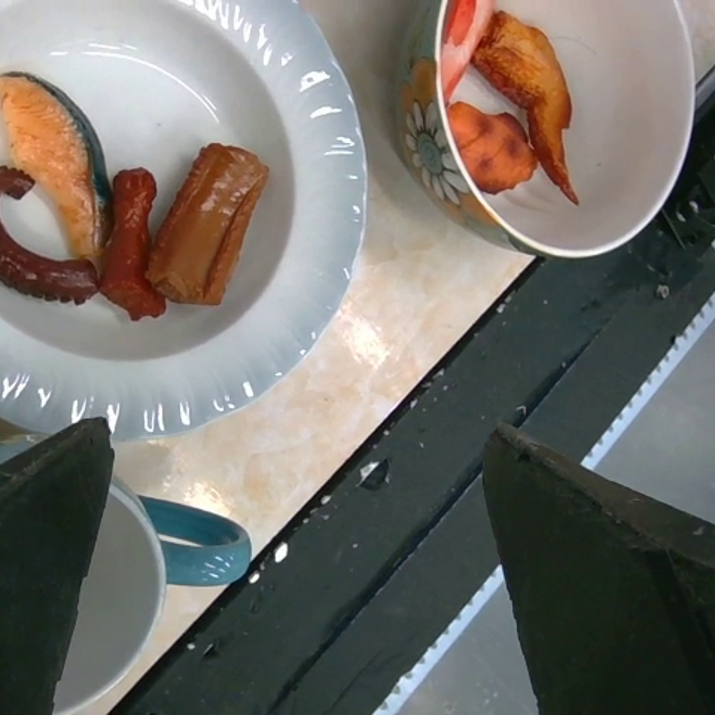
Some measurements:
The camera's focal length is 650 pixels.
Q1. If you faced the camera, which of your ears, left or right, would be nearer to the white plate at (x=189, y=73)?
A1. Right

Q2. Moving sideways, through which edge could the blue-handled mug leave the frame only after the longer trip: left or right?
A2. Right

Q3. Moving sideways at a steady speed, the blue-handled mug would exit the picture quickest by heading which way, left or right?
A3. Left

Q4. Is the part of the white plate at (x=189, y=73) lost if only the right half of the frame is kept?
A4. Yes

